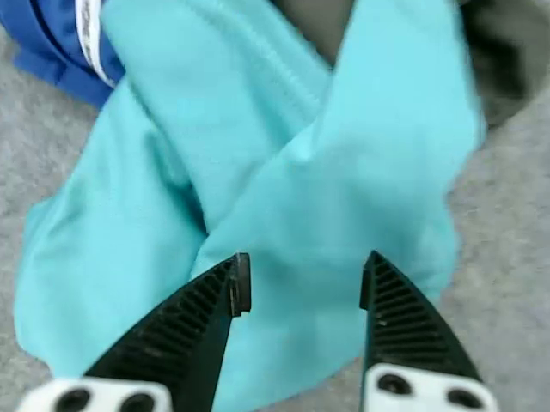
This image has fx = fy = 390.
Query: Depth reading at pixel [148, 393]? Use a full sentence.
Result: The estimated depth of pixel [148, 393] from the camera is 73 mm.
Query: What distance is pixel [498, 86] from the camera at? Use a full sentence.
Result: The camera sees pixel [498, 86] at a depth of 202 mm.
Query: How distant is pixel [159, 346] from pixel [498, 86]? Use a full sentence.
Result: The actual distance between pixel [498, 86] and pixel [159, 346] is close to 205 mm.
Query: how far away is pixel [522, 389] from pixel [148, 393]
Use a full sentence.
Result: The straight-line distance between pixel [148, 393] and pixel [522, 389] is 215 mm.
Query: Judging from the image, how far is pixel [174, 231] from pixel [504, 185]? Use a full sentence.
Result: The actual distance between pixel [174, 231] and pixel [504, 185] is close to 171 mm.
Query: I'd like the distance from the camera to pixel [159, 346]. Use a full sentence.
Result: Along the camera's viewing axis, pixel [159, 346] is 89 mm out.
